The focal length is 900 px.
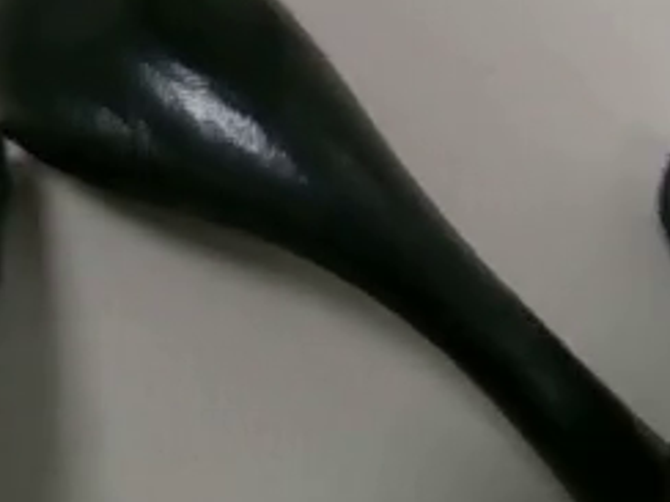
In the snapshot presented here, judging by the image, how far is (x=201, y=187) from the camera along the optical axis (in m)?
0.107

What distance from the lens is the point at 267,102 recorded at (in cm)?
10.5

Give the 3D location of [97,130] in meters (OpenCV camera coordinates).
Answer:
(-0.029, -0.015, 0.106)

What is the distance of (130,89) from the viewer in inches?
4.12

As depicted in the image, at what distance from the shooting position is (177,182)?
10.7cm

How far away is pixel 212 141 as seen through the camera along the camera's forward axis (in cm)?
10.5

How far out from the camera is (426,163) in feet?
0.431

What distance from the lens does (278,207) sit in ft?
0.344

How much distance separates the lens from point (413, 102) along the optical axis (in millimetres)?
134

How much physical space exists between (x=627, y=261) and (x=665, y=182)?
13 millimetres

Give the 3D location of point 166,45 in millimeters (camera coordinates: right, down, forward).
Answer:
(-20, -25, 105)

